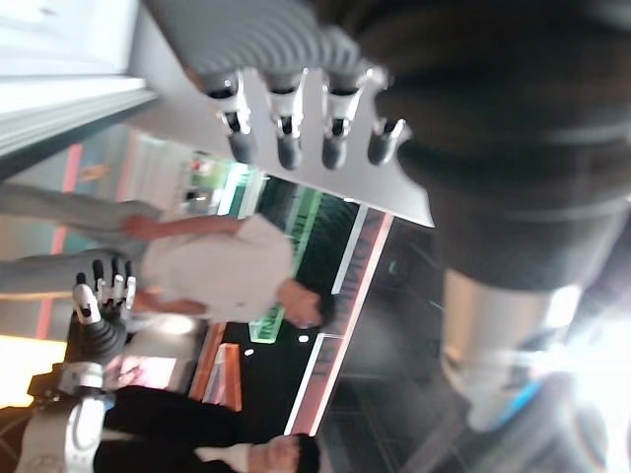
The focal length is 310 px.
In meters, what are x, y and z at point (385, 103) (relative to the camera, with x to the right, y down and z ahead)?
(0.014, -0.034, 0.070)

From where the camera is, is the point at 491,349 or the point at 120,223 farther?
the point at 120,223

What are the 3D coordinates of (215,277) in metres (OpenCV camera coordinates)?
(-0.377, 0.082, 1.089)

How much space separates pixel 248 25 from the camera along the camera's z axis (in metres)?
0.069

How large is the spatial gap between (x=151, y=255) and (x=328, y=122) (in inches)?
41.68

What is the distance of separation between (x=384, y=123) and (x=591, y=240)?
0.108 metres

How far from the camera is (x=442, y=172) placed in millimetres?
67

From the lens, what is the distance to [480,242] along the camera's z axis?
0.072 m

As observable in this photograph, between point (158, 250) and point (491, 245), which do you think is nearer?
point (491, 245)

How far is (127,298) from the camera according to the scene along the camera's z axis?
0.528 metres

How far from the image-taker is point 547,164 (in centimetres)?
5.5

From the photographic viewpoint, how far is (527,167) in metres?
0.057

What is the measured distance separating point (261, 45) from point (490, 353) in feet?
0.336

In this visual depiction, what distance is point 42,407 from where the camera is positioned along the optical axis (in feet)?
1.030

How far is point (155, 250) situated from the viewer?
104.8 cm

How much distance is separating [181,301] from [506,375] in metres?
1.159

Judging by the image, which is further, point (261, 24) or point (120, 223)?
point (120, 223)
